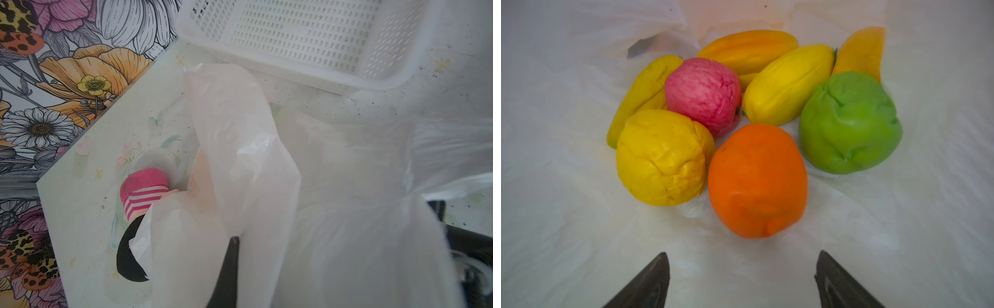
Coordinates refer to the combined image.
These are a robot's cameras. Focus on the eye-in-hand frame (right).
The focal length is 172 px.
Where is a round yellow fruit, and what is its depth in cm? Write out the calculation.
Pixel: (663, 157)
Edge pixels: (650, 204), (675, 113)
Span in the image = sqrt((675 - 650)^2 + (204 - 113)^2) = 94 px
Actual span ≈ 6.6 cm
Depth = focal length * actual span / span in the image = 172 * 6.6 / 94 = 12.1 cm
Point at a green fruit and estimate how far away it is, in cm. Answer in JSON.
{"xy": [850, 123], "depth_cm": 11.4}
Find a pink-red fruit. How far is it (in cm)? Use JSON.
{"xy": [704, 96], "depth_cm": 13.6}
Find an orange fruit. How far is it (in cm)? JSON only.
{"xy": [757, 184], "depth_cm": 9.9}
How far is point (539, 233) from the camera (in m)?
0.160
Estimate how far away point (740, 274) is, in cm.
13.6
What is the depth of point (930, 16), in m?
0.232
